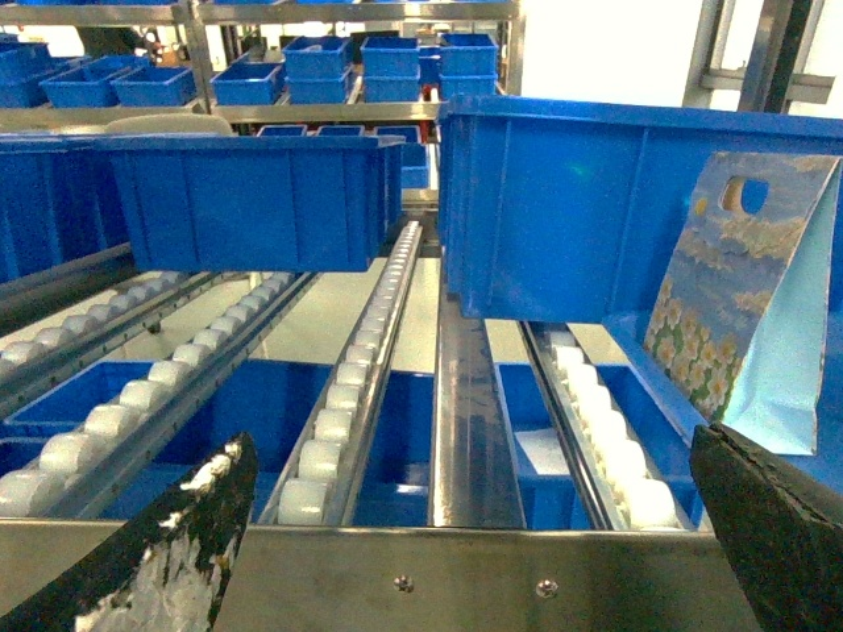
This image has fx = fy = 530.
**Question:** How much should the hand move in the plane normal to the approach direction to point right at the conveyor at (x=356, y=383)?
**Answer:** 67 mm to the left and 171 mm down

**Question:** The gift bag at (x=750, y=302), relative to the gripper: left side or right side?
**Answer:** Right

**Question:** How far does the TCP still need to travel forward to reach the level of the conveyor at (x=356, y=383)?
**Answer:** 248 mm

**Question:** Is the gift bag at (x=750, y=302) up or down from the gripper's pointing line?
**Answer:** Down

